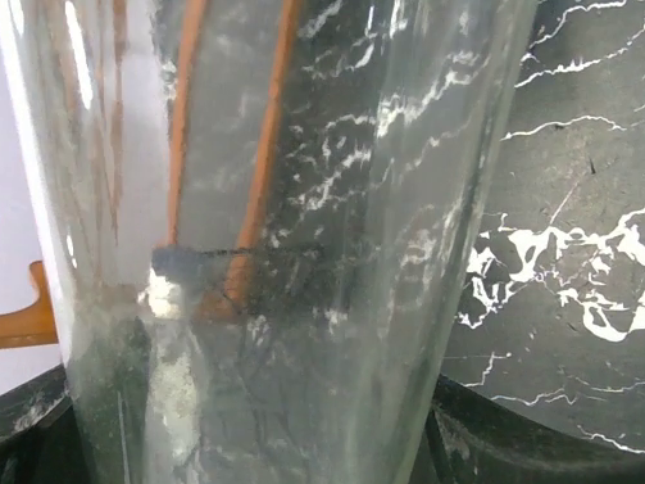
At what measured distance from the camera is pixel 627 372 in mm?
267

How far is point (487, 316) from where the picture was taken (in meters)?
0.323

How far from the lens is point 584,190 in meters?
0.284

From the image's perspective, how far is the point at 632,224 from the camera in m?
0.267

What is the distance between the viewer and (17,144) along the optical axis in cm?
60.2

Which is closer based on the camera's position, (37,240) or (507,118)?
(507,118)

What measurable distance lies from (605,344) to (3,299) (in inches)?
22.39

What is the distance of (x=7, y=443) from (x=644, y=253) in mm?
270

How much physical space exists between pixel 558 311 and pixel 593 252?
3.4 centimetres

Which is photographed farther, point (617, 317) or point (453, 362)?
point (453, 362)

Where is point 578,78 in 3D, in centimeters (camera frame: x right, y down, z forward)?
(12.3, -7.9, 28.7)

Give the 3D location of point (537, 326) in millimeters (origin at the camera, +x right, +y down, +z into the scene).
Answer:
(111, 44, 301)

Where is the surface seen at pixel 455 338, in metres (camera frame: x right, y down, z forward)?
(0.078, 0.058, 0.340)

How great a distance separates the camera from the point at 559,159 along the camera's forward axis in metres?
0.294

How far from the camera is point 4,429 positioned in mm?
72

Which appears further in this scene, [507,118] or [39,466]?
[507,118]

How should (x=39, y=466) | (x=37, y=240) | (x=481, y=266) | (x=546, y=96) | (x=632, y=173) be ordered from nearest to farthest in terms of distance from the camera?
1. (x=39, y=466)
2. (x=632, y=173)
3. (x=546, y=96)
4. (x=481, y=266)
5. (x=37, y=240)

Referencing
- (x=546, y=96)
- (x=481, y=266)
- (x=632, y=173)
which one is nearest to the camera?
(x=632, y=173)

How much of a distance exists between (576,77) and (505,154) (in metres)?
0.049

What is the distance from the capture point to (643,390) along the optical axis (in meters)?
0.262

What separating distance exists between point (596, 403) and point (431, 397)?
22.0cm

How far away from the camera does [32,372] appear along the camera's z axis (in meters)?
0.581

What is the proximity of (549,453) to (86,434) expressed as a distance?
0.225 feet
